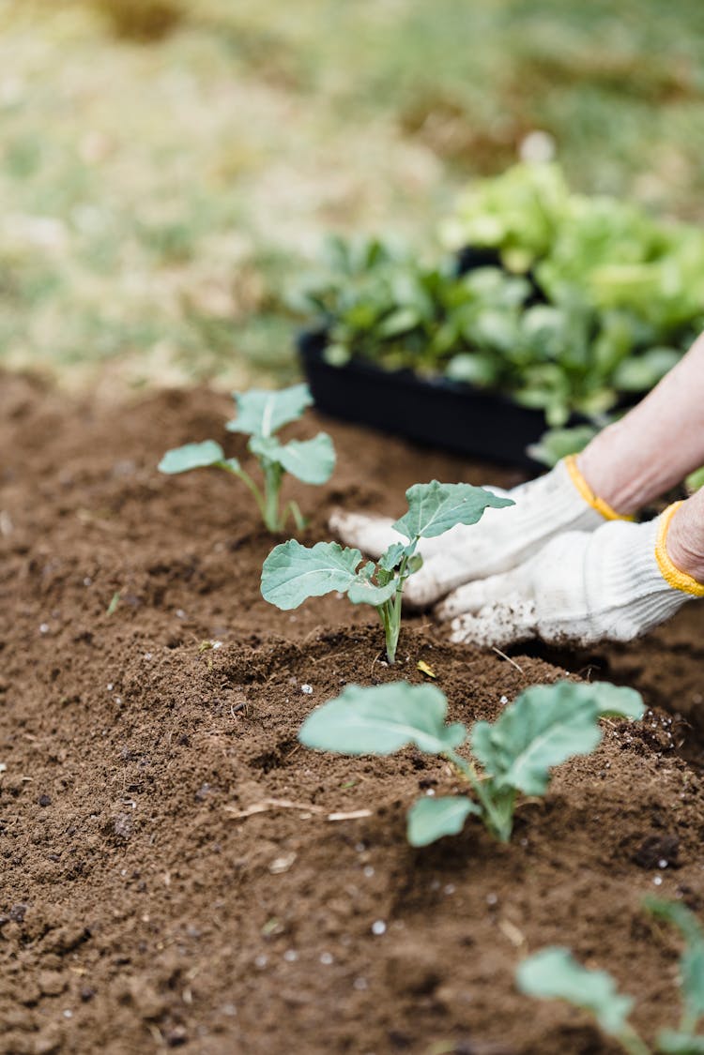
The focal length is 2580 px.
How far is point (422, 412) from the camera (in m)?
2.112
